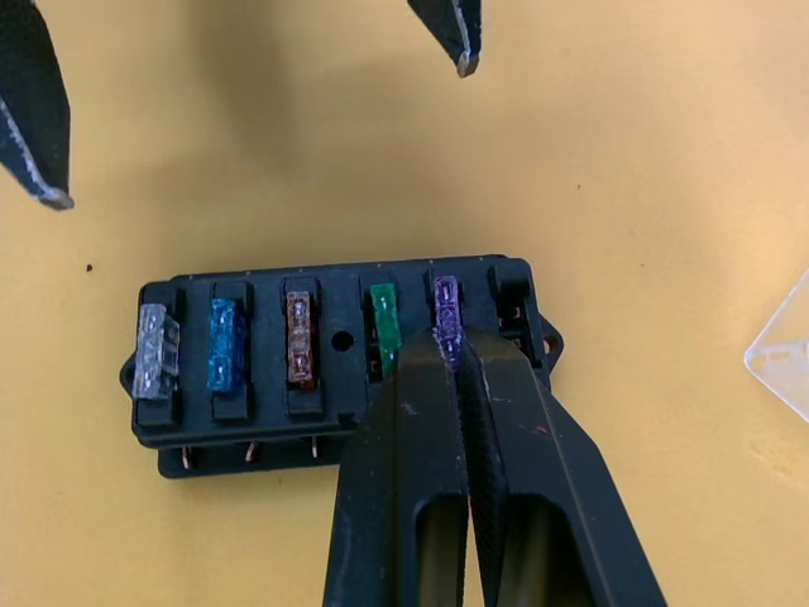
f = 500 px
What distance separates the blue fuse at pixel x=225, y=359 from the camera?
Depth: 11.0 centimetres.

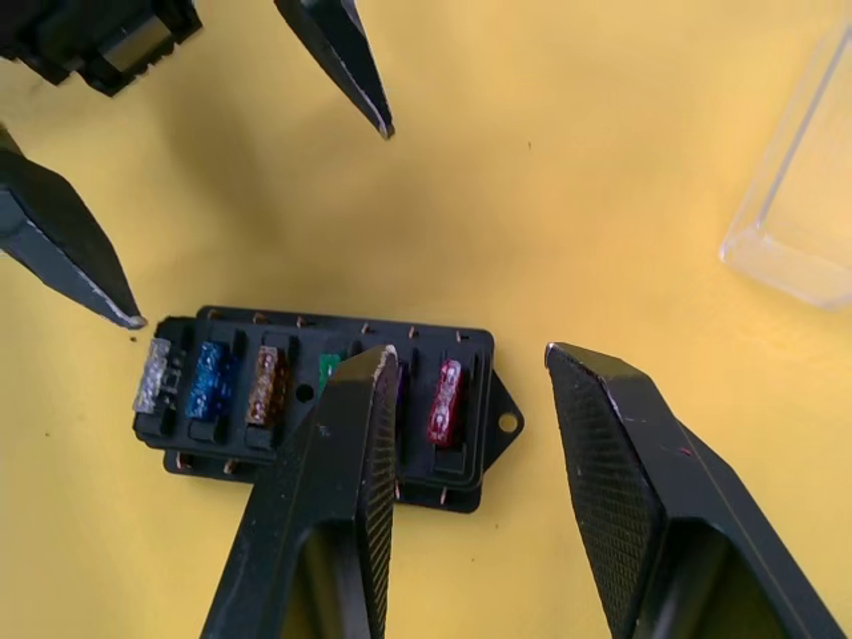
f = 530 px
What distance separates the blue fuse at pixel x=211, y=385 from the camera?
Depth: 13.6 centimetres.

